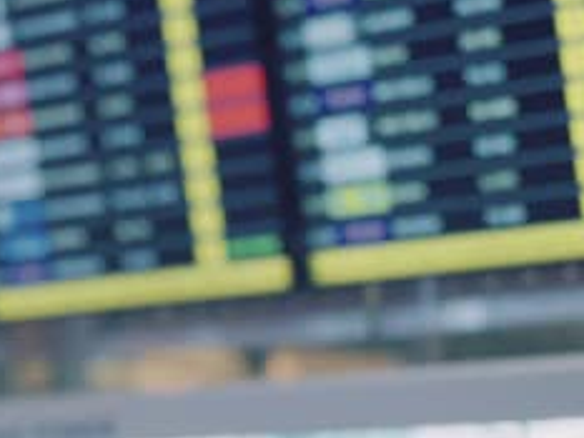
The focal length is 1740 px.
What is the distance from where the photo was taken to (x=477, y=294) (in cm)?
262

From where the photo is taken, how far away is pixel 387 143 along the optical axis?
2.59 meters

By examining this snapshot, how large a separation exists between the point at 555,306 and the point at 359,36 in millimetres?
490

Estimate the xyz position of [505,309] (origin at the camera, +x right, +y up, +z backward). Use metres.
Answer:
(0.31, -0.13, -2.65)

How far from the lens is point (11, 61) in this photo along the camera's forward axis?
113 inches

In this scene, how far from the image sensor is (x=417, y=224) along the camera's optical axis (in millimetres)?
2571

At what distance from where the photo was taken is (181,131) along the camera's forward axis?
8.97 ft

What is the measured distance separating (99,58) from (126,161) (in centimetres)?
17

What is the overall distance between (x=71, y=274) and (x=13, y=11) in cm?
45

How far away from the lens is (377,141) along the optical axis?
260 cm

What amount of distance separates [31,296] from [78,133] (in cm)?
28

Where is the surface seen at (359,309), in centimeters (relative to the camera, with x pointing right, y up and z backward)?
(10, -14, -269)

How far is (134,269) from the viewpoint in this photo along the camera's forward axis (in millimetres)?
2773

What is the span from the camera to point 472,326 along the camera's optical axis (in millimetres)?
2693

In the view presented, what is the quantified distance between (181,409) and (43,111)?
589 millimetres

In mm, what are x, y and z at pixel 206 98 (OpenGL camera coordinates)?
(-133, 187, -2718)

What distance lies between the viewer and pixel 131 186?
278 cm

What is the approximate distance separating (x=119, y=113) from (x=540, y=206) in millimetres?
701
